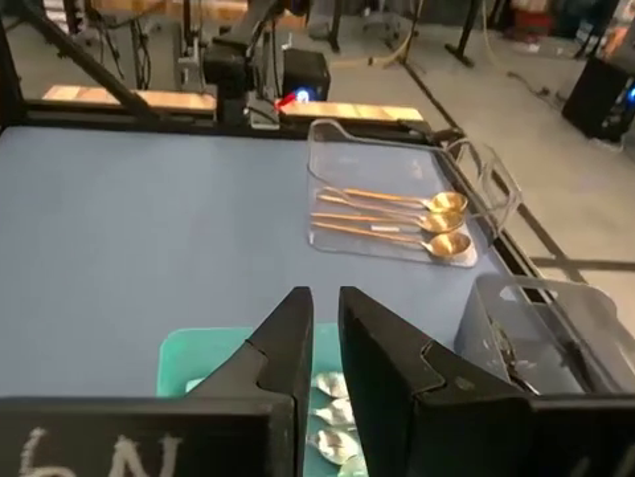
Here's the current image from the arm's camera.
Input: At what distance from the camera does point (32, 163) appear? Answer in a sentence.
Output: It's roughly 24.9 in from the lens.
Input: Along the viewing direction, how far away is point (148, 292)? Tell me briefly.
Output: Depth: 18.1 in.
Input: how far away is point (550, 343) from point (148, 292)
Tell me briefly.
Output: Somewhere around 16.4 in.
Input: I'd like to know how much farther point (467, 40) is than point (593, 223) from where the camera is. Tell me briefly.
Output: by 82.3 in
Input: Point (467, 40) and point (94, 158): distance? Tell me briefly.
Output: Around 178.7 in.
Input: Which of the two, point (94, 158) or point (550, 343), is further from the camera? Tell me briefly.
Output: point (94, 158)
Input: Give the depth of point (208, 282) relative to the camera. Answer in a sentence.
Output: The depth is 19.1 in.
